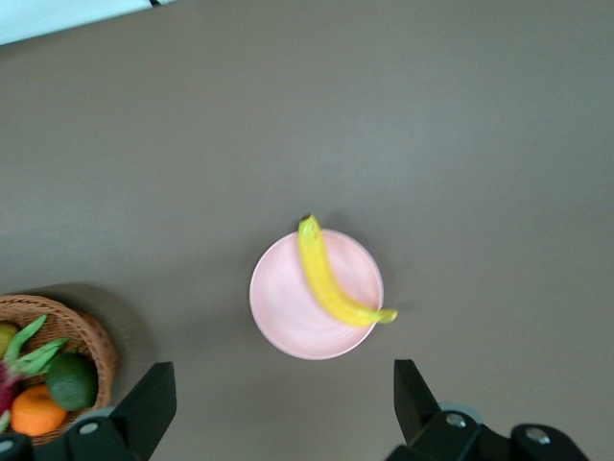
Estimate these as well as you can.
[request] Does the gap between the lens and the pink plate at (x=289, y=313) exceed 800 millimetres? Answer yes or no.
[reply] No
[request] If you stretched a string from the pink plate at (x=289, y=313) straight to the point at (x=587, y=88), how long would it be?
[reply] 551 millimetres
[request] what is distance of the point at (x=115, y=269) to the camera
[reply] 594 millimetres
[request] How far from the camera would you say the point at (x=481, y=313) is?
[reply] 574 millimetres
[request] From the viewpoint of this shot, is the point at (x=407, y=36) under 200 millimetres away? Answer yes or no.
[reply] No
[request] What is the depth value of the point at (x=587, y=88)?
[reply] 533 millimetres
